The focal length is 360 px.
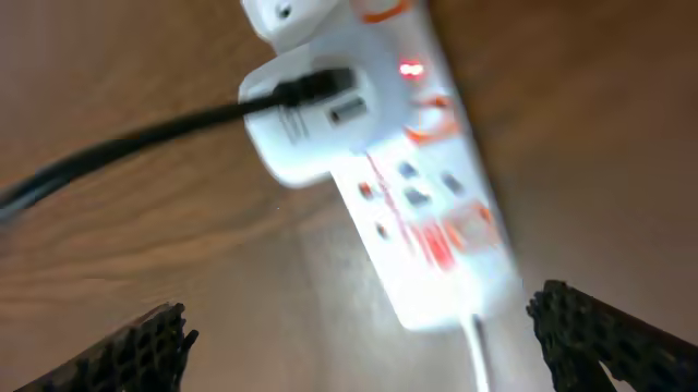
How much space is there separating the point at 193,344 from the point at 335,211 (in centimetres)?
17.6

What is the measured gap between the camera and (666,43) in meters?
0.15

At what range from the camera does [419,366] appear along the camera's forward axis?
0.23 m

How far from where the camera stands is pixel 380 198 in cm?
17.7

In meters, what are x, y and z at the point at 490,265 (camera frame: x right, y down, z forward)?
(0.073, 0.036, 0.177)

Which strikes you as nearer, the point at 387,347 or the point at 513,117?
the point at 513,117

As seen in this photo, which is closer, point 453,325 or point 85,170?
point 85,170

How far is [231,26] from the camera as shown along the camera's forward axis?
192mm

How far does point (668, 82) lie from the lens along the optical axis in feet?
0.51

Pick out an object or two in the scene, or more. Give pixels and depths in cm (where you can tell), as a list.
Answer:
- black cable [132, 147]
- small red light [411, 71]
- socket [420, 186]: 17.0 cm

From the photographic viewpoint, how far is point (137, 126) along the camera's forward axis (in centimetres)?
22.9

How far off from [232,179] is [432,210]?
0.411 ft

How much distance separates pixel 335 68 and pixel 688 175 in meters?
0.17

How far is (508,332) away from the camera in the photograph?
21.1cm

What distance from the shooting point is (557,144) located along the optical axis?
0.17 m

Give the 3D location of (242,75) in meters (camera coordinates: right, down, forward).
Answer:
(-0.058, -0.067, 0.200)

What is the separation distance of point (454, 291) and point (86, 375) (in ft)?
0.52

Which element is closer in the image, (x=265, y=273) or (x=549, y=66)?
(x=549, y=66)
